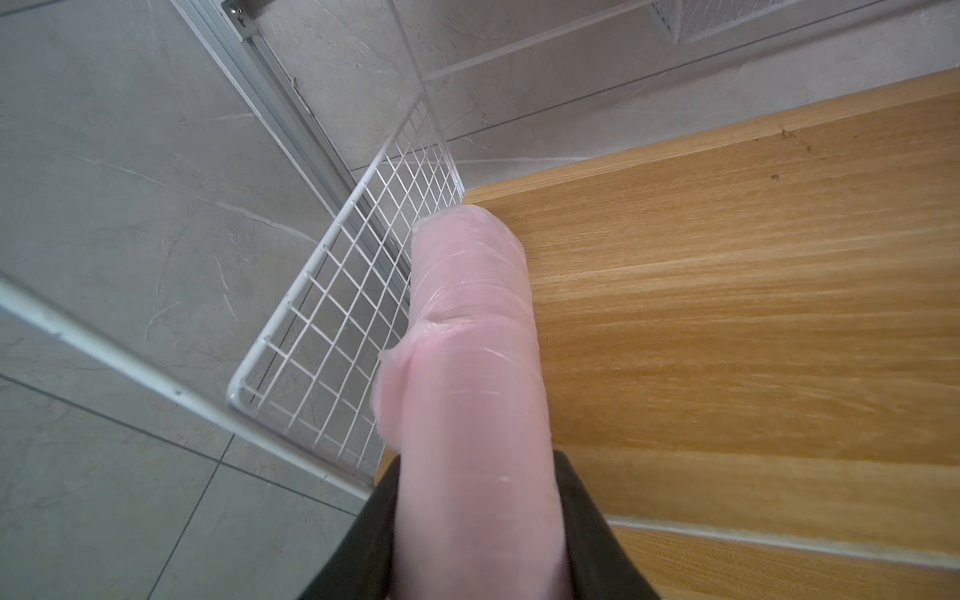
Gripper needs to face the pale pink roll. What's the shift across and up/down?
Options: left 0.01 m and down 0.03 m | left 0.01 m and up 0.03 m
left 0.01 m and up 0.03 m
